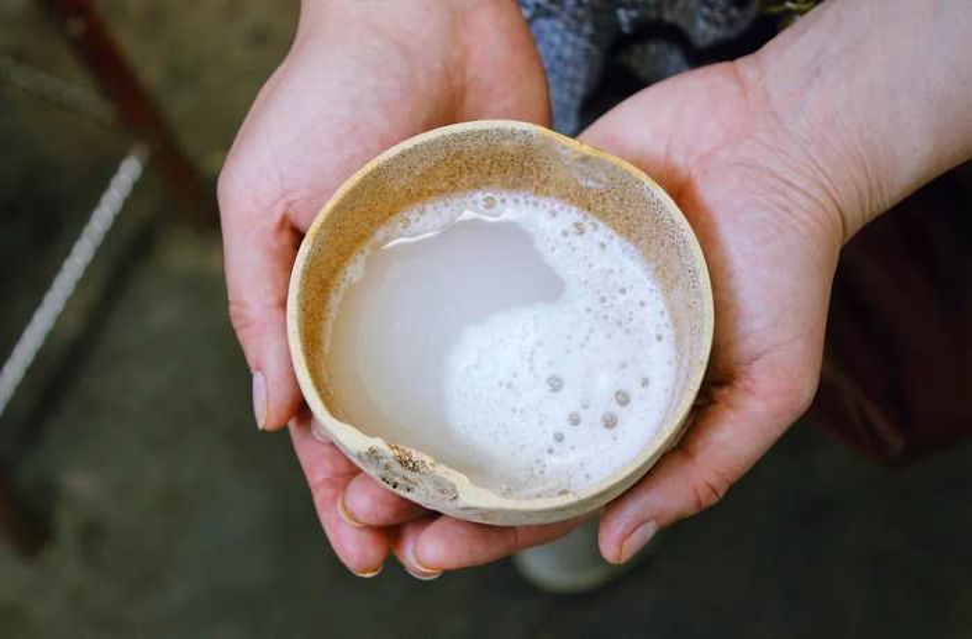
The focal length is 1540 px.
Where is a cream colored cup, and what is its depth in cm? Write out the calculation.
Position in the image: (496, 171)
Endpoints: (300, 379), (675, 209)
Size in the image = √((675 - 300)² + (379 - 209)²) = 412 px
Physical size ≈ 11.2 cm
Depth = focal length · physical size / size in the image = 1540 · 11.2 / 412 = 41.9 cm
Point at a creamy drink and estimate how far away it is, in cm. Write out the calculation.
Position in the image: (501, 343)
Endpoints: (329, 299), (671, 385)
Size in the image = √((671 - 329)² + (385 - 299)²) = 353 px
Physical size ≈ 9.8 cm
Depth = focal length · physical size / size in the image = 1540 · 9.8 / 353 = 42.8 cm
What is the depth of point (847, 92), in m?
0.440
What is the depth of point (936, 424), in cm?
48.3
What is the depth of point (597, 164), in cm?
41.7
